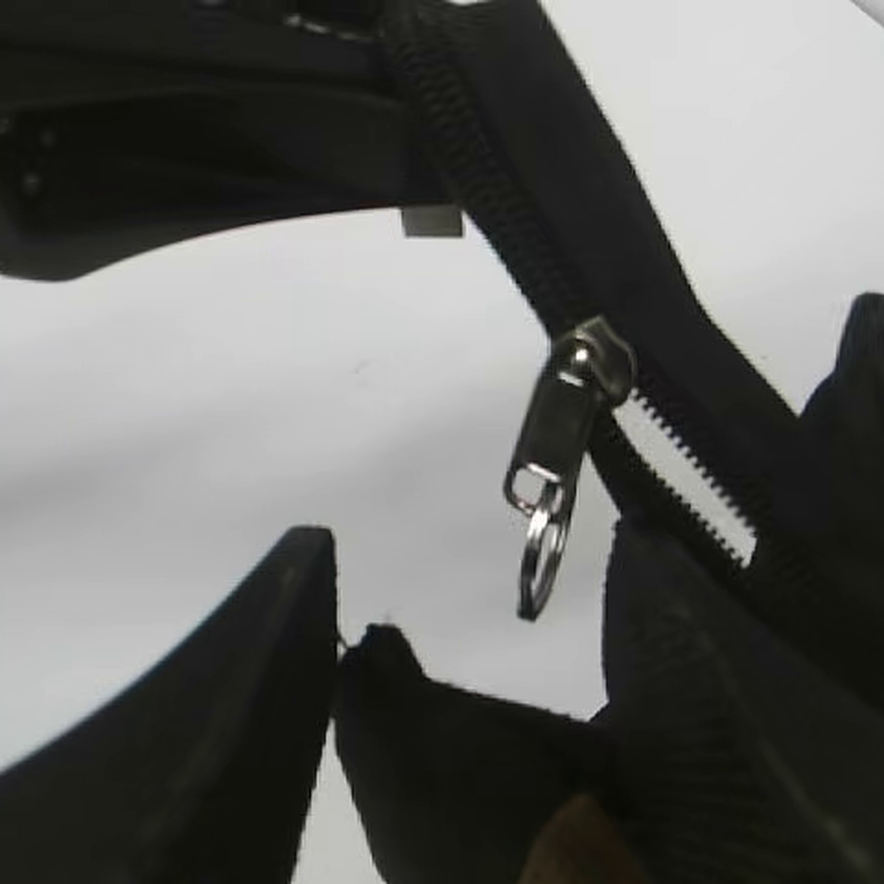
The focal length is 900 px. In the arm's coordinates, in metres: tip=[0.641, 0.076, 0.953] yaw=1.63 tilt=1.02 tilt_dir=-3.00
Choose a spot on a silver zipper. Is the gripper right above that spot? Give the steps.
Silver zipper: at (590, 372)
Spot straight below the gripper: (542, 825)
Error right in the image ≈ 0.017 m
Error up in the image ≈ 0.020 m
Image right, in the arm's axes = (cos(yaw), sin(yaw)) = (cos(1.63), sin(1.63)) = (-0.059, 0.998)
Image up, in the arm's axes = (-sin(yaw), cos(yaw)) = (-0.998, -0.059)
Move = error right × image right + error up × image up = 0.017 × (-0.059, 0.998) + 0.020 × (-0.998, -0.059) = (-0.021, 0.016) m
Goal = tip + move = (0.641, 0.076) + (-0.021, 0.016) = (0.620, 0.092) m
Distance to move = √((-0.021)² + 0.016²) = 0.026 m
Lined up (within 0.02 m)? 0.026 ≥ 0.02, so no
